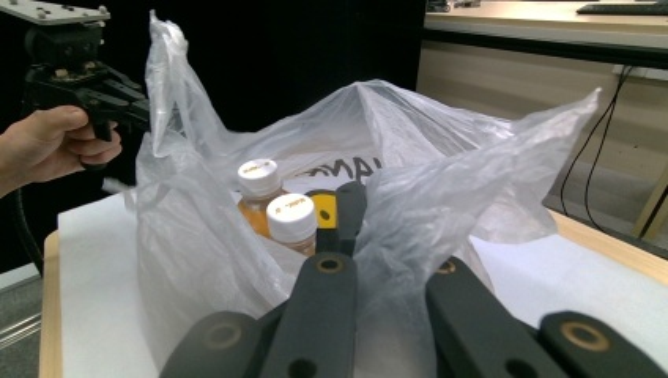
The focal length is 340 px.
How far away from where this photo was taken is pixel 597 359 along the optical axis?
0.049m

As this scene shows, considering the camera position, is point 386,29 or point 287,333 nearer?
point 287,333

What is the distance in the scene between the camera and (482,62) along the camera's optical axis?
156.3 cm

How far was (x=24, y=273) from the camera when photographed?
51.90 inches

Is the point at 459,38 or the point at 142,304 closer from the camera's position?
the point at 142,304

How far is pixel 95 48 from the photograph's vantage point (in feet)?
1.052

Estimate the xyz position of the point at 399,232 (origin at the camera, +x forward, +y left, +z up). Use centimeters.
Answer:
(8.1, -1.6, -1.0)

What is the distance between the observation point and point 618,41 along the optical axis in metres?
1.097

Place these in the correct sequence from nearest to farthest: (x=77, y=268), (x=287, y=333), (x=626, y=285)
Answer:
(x=287, y=333)
(x=626, y=285)
(x=77, y=268)

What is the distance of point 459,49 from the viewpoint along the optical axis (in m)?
1.631

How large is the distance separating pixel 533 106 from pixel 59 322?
1666 mm

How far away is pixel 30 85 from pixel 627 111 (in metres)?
1.602

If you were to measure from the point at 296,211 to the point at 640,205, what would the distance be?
1644 mm

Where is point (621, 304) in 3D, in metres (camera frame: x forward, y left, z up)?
(0.322, -0.273, -0.110)

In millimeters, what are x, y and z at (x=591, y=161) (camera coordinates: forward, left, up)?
(1372, -1043, 110)

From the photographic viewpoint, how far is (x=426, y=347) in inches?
2.64

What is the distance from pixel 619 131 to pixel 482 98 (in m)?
0.558

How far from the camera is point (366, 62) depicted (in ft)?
5.276

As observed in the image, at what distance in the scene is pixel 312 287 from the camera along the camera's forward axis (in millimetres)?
65

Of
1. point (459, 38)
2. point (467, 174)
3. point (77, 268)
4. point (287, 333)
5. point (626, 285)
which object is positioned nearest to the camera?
point (287, 333)

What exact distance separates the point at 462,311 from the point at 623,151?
5.297 ft

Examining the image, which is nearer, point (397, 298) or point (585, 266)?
point (397, 298)

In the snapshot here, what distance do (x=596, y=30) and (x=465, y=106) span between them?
0.620 m
